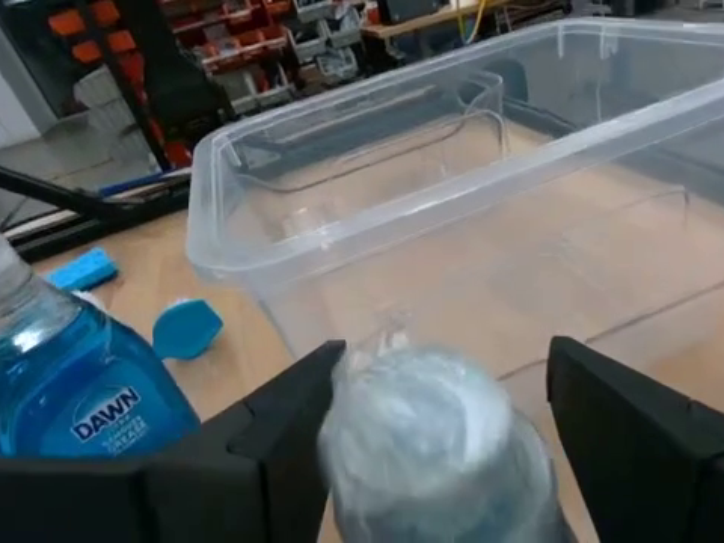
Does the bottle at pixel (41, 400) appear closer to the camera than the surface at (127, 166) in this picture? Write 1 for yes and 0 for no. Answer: 1
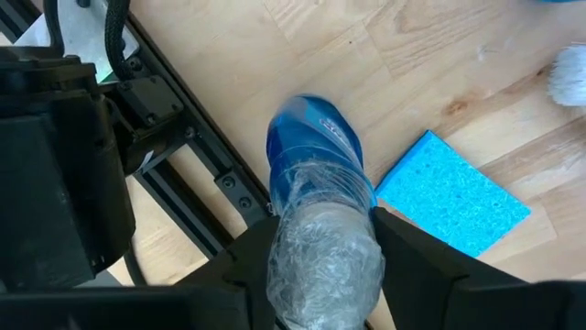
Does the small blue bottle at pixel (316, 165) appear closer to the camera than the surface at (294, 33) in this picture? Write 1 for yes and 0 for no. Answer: 1
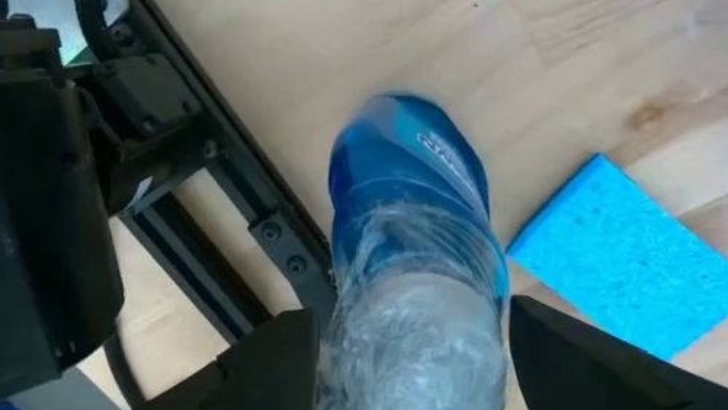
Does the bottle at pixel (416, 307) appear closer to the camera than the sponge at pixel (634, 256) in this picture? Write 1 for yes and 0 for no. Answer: 1
